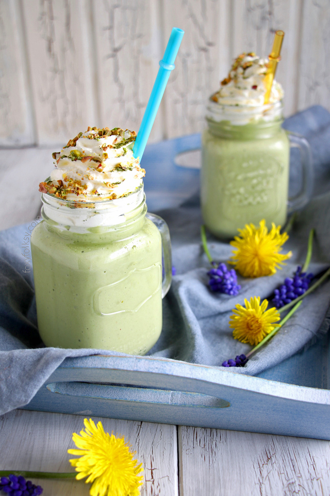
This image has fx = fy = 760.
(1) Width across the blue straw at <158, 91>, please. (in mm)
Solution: 8 millimeters.
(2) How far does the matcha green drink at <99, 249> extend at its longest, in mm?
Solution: 160 millimeters.
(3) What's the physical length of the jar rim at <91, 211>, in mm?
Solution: 72 millimeters.
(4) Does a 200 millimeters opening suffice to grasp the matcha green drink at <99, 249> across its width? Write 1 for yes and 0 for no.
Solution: 1
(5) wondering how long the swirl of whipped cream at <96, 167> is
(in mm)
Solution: 71 millimeters.
